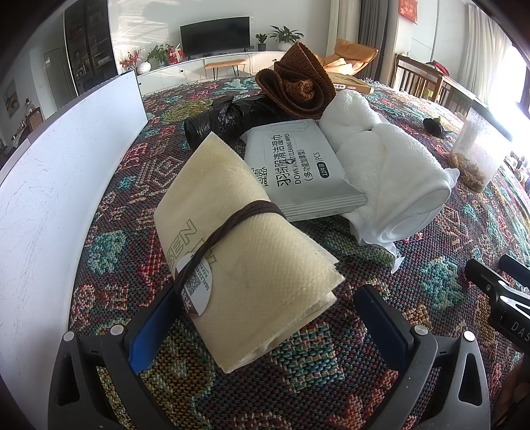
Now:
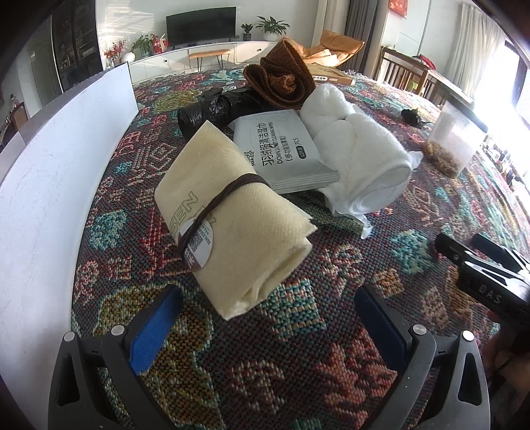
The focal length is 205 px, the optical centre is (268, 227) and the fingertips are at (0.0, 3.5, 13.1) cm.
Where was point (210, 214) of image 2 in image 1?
[210, 251]
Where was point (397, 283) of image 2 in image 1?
[426, 321]
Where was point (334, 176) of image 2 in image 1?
[362, 198]
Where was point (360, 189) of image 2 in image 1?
[393, 215]
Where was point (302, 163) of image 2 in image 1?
[324, 183]
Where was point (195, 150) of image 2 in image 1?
[198, 167]
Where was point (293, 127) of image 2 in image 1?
[312, 139]
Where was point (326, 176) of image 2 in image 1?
[352, 198]
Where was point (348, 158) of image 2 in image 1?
[377, 177]
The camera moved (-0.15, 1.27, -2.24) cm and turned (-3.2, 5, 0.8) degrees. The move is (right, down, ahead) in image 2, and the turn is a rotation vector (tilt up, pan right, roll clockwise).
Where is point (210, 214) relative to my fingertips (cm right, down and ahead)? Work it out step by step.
Same point in image 1: (210, 251)
Lens distortion: small
Corrected for the turn = (210, 251) rotated by (3.2, -5, -0.8) degrees = (191, 241)
Disparity in y = 241 - 214 = 27 px
Pixels from centre = 241 - 227 = 14 px
Depth = (focal length * move down - pixels from centre * move ahead) / disparity = (205 * 1.27 - 14 * (-2.24)) / 27 = (260.35 - (-31.36)) / 27 = 291.71 / 27 = 10.8 cm
Right of the camera = (x - centre x) * depth / focal length = (210 - 268) * 10.8 / 205 = -3.1 cm
Down from the camera = (y - centre y) * depth / focal length = (214 - 227) * 10.8 / 205 = -0.7 cm
From the fingertips = (right, down, depth) - fingertips = (-3.1, -0.7, 10.8) - (0.0, 3.5, 13.1) = (-3.1, -4.2, -2.3) cm
Between the fingers? no
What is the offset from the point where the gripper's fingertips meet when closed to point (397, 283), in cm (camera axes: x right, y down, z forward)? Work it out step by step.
Same point in image 1: (426, 321)
Lens distortion: too large to triangulate
Estimated depth ~ 12.8 cm
Right of the camera ~ 9.8 cm
Down from the camera ~ 4.3 cm
From the fingertips = (right, down, depth) - fingertips = (9.8, 4.3, 12.8) - (0.0, 3.5, 13.1) = (9.8, 0.8, -0.3) cm
Between the fingers? no
